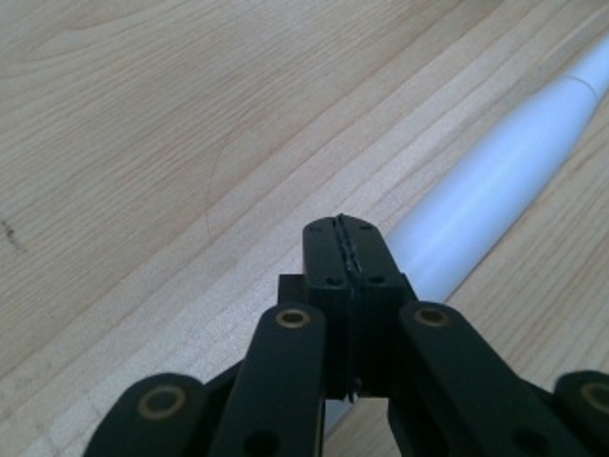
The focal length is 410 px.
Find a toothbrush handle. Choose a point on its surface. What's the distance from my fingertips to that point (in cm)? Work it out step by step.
Where the fingertips would meet: at (328, 256), depth ≈ 11.4 cm
Toothbrush handle: at (499, 179), depth ≈ 13.4 cm
Forward = object depth - fingertip depth = 13.4 - 11.4 = 2.0 cm
Right of the fingertips ≈ 5.8 cm
Down from the fingertips ≈ -2.3 cm
Total distance = sqrt(forward^2 + right^2 + down^2) = sqrt(2.0^2 + 5.8^2 + (-2.3)^2) = 6.6 cm
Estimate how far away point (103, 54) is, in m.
0.17
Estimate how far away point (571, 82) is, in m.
0.15
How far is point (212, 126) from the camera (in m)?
0.15
